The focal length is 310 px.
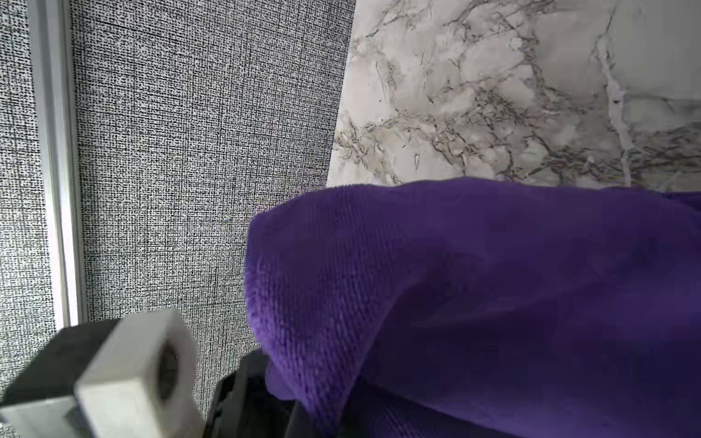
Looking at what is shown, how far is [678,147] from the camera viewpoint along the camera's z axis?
0.599 ft

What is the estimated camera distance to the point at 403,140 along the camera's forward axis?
37.7 cm

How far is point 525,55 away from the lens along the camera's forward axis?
254 mm

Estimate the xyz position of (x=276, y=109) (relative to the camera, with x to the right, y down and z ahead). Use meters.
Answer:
(-0.123, -0.167, 0.490)

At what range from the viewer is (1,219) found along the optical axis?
38.6 cm

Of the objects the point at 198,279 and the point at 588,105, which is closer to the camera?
the point at 588,105

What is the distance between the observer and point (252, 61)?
1.469 feet

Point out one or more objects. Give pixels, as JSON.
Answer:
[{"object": "cloth", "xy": [517, 300]}]

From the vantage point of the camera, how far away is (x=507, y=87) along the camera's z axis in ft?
0.870

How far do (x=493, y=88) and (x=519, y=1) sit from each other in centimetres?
6.3

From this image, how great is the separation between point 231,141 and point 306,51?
0.584ft

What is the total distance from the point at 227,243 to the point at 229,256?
0.024 metres

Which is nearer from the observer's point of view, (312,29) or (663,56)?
(663,56)

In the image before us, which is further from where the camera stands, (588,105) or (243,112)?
(243,112)

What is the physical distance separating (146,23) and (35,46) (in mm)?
127

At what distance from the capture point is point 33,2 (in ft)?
1.077

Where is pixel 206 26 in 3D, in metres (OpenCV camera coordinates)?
(-0.201, -0.250, 0.410)

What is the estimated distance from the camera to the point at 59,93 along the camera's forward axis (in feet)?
1.173
